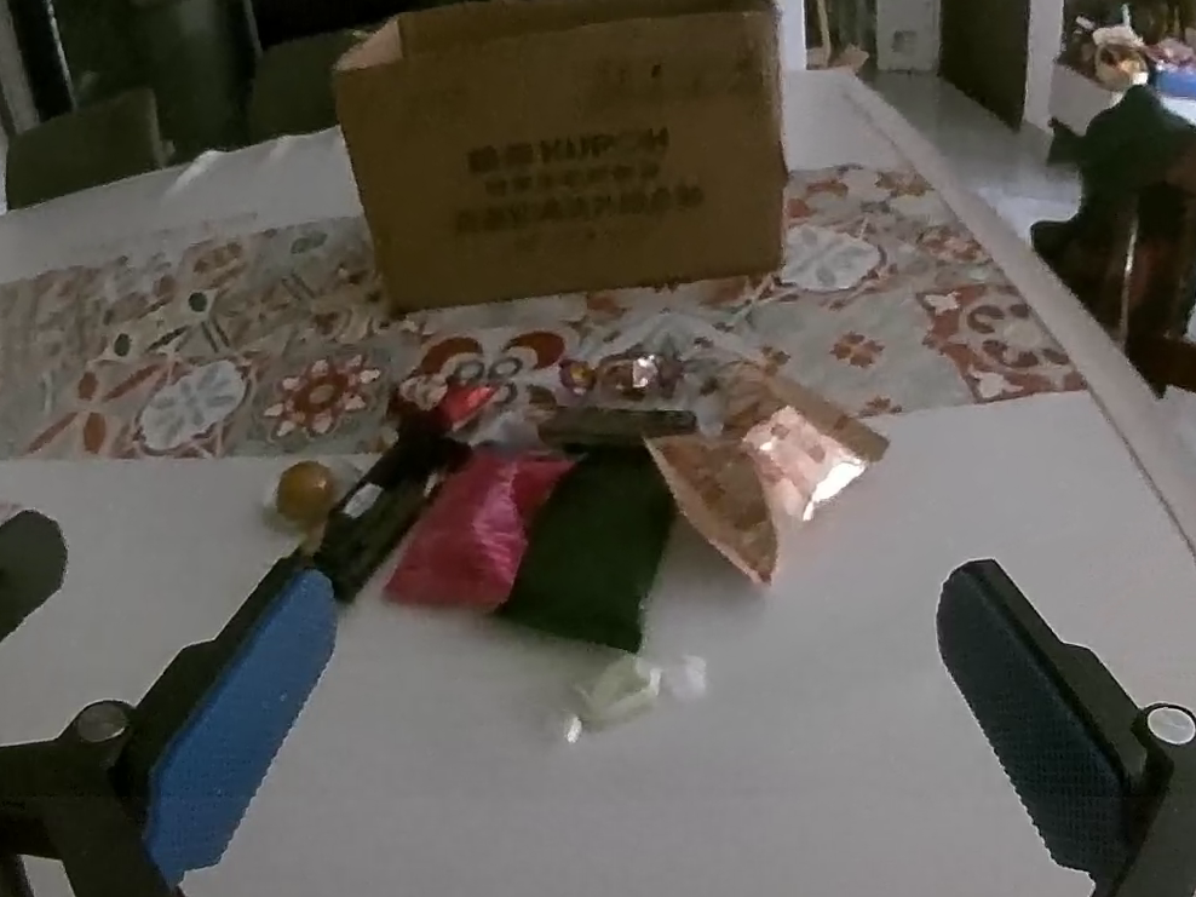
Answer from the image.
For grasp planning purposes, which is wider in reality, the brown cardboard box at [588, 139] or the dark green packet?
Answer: The brown cardboard box
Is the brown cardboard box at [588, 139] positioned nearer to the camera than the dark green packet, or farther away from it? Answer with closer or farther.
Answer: Farther
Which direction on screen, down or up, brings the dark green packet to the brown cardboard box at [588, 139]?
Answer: Up
